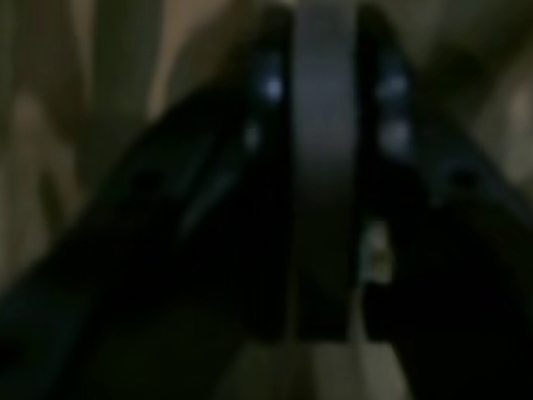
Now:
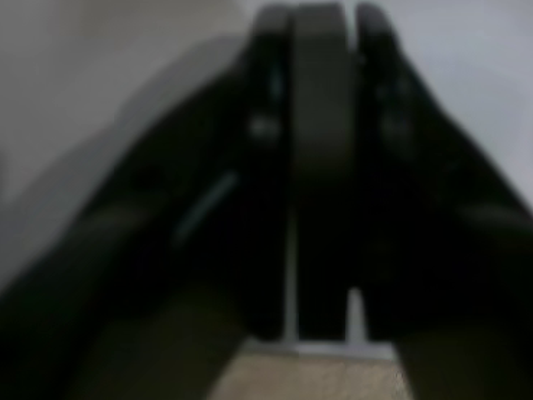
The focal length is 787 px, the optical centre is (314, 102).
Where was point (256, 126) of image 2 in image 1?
on the gripper
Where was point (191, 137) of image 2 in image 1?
on the gripper
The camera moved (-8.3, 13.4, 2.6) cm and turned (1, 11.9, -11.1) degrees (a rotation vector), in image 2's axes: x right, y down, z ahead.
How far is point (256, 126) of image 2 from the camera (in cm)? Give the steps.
In image 1: it moves with the camera, so can't triangulate
Estimated depth ≈ 9.5 cm
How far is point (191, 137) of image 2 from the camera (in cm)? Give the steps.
In image 1: it moves with the camera, so can't triangulate
Estimated depth ≈ 9.1 cm
